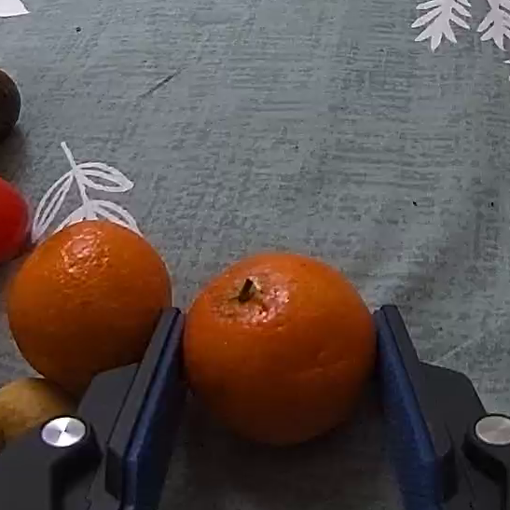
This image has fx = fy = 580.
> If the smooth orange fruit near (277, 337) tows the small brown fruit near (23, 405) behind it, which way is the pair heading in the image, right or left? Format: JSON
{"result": "right"}
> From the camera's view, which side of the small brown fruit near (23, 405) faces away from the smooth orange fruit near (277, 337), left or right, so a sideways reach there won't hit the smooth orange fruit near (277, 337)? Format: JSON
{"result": "left"}
